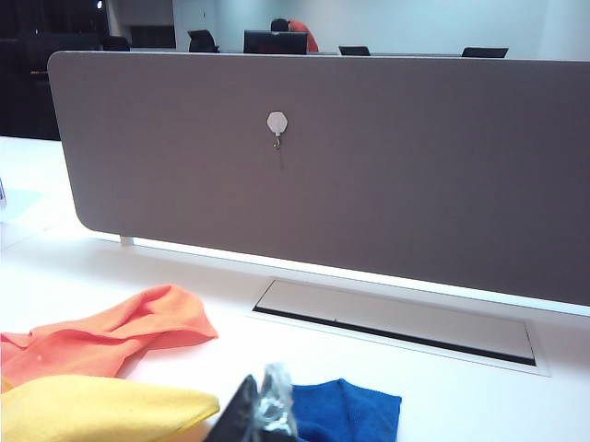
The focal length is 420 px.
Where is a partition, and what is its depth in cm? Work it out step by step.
Pixel: (369, 174)
Edges: (317, 263), (322, 57)
Span in pixels = √((322 - 317)² + (263 - 57)²) = 206 px
Physical span ≈ 31.9 cm
Depth = focal length · physical span / span in pixels = 420 · 31.9 / 206 = 65.0 cm
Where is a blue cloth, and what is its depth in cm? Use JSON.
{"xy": [347, 409], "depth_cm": 43.3}
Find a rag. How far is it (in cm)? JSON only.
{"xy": [102, 405], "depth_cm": 35.9}
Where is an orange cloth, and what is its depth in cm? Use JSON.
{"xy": [112, 335], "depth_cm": 51.3}
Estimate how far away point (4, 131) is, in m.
2.07
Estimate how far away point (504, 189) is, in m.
0.57
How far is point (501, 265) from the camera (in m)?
0.61
